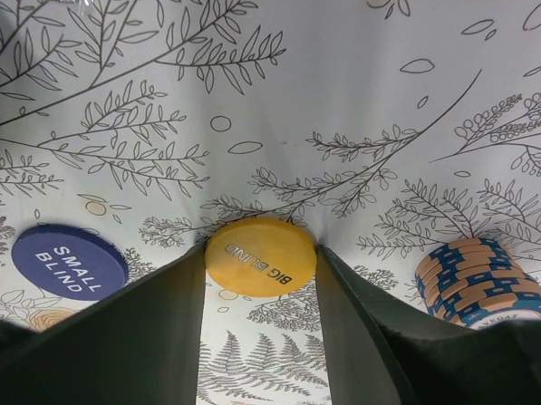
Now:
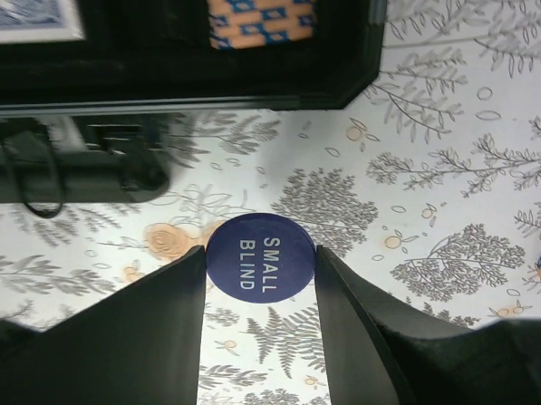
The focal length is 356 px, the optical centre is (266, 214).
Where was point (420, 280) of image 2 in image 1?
[286, 318]
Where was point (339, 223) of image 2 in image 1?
hidden
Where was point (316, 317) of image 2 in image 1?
[202, 363]
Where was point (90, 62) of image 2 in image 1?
out of view
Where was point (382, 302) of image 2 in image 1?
on the gripper
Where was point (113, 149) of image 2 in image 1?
out of view
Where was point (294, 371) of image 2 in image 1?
[216, 400]
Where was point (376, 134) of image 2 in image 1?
[122, 203]
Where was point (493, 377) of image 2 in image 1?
on the gripper
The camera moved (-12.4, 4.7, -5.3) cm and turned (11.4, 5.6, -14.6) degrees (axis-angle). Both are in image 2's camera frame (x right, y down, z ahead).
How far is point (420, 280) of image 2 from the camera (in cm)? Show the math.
In image 1: (286, 318)
Lens distortion: small
Without the rotation = (286, 318) rotated by (-11.4, -5.6, 14.6) degrees = (213, 398)
Shift in x = 213 - 420 = -207 px
Pixels from centre = 213 - 266 = -53 px
Depth = (focal length · move right - pixels from centre · move ahead) / shift = (356 · (-12.4) - (-53) · (-5.3)) / (-207) = (-4414.4 - 280.9) / (-207) = -4695.3 / (-207) = 22.7 cm
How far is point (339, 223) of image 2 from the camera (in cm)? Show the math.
In image 1: hidden, so can't triangulate
Depth ≈ 20.8 cm
